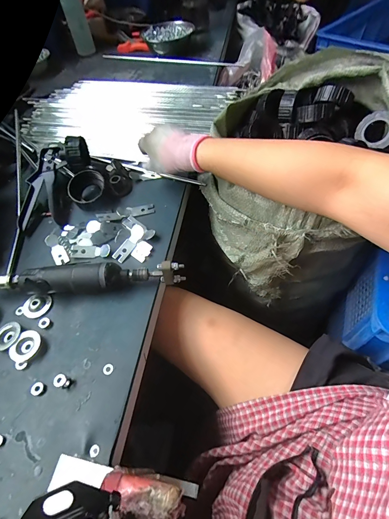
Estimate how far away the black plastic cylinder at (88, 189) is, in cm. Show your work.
Opposite edges: (99, 172), (72, 201)
Actual size ≈ 7.1 cm
Size in pixels = √((99 - 72)² + (201 - 172)²) = 40 px
Focal length ≈ 280 px
Depth = focal length · actual size / size in pixels = 280 · 7.1 / 40 = 49.7 cm
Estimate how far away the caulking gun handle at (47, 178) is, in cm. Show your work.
Opposite edges: (65, 138), (25, 231)
Actual size ≈ 18.2 cm
Size in pixels = √((65 - 25)² + (231 - 138)²) = 101 px
Depth = focal length · actual size / size in pixels = 280 · 18.2 / 101 = 50.5 cm
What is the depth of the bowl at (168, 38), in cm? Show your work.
Opposite edges: (141, 37), (195, 28)
Actual size ≈ 17.4 cm
Size in pixels = √((195 - 141)² + (37 - 28)²) = 55 px
Depth = focal length · actual size / size in pixels = 280 · 17.4 / 55 = 88.6 cm
